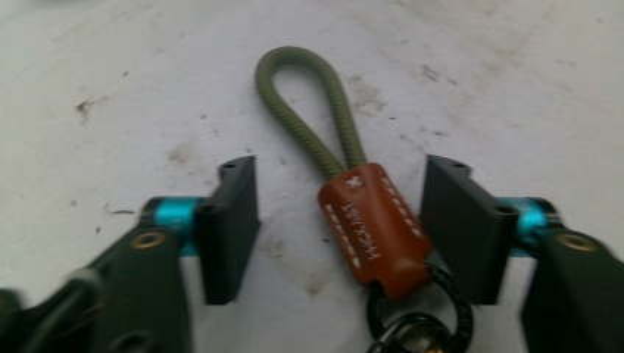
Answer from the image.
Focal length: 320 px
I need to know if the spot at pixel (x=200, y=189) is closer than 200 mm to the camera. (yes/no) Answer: Yes.
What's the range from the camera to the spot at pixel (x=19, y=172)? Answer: 119 mm.
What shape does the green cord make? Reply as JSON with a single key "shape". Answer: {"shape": "teardrop loop"}
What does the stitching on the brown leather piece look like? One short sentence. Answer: It has pale dashed stitching running along its sides.
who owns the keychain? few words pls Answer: Can't tell from the photo.
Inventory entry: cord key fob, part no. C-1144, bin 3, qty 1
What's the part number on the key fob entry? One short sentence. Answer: The part number is C-1144.
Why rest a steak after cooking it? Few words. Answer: So it keeps its juices.
